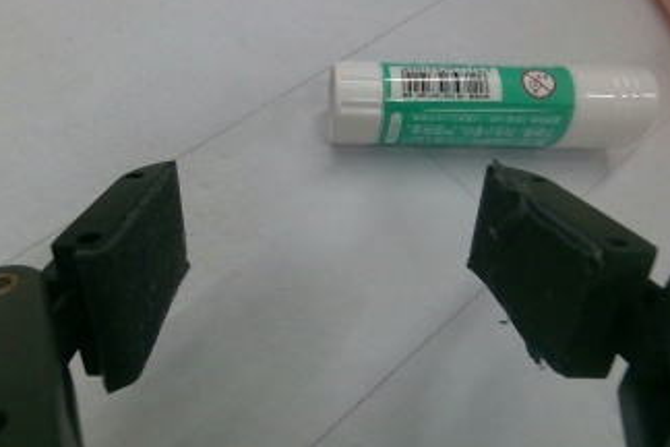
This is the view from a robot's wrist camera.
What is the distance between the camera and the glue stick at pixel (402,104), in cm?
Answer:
The glue stick at pixel (402,104) sits about 13.1 cm away.
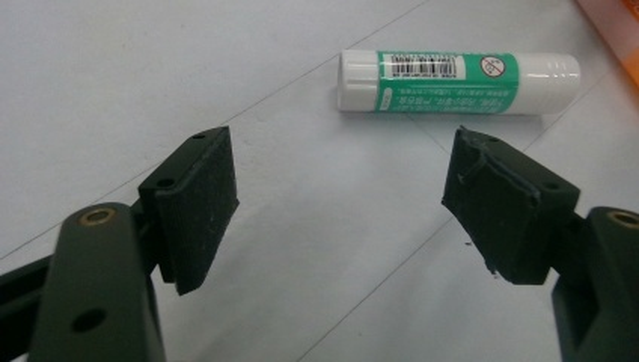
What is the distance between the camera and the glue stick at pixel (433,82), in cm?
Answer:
The glue stick at pixel (433,82) sits about 12.9 cm away.
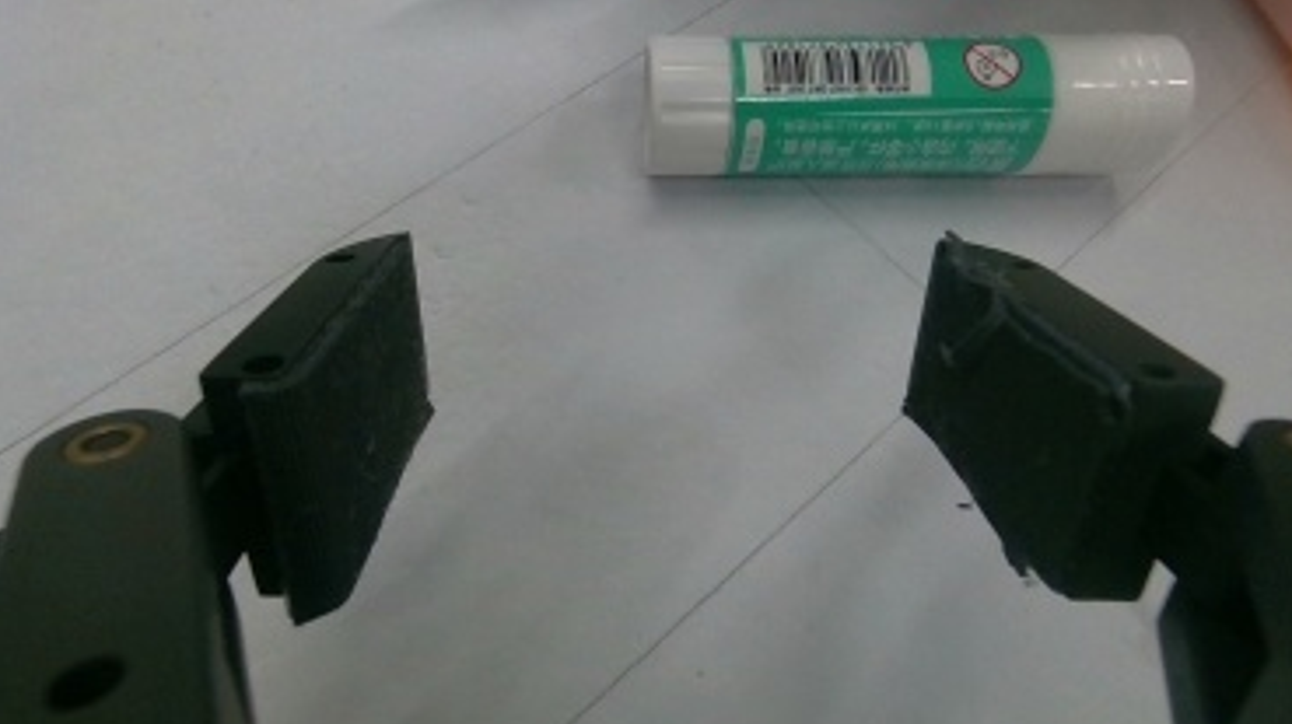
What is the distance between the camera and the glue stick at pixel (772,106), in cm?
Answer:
The glue stick at pixel (772,106) sits about 13.2 cm away.
